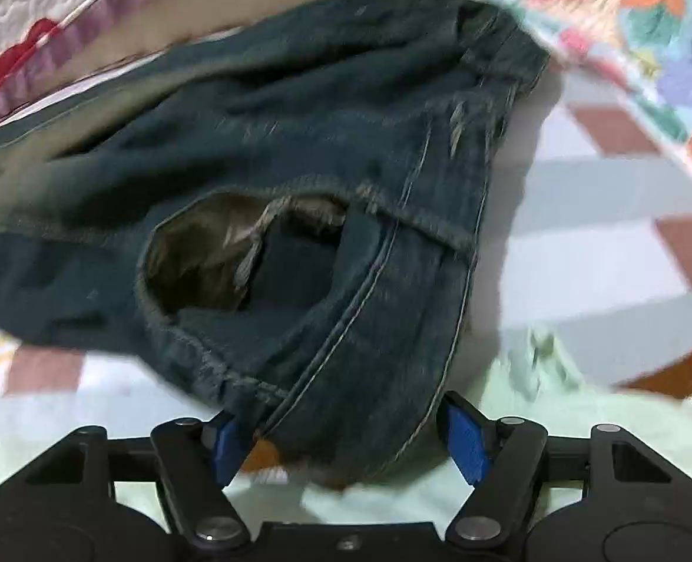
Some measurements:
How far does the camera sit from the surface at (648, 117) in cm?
28.7 cm.
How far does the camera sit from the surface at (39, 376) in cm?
20.6 cm.
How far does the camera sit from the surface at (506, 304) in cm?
20.4 cm.
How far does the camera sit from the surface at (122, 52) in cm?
51.8 cm.
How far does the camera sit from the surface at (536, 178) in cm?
25.9 cm.
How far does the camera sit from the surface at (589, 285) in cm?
20.6 cm.
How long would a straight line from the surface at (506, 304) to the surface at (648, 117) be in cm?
24.5 cm.
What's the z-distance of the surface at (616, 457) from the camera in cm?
7.7 cm.
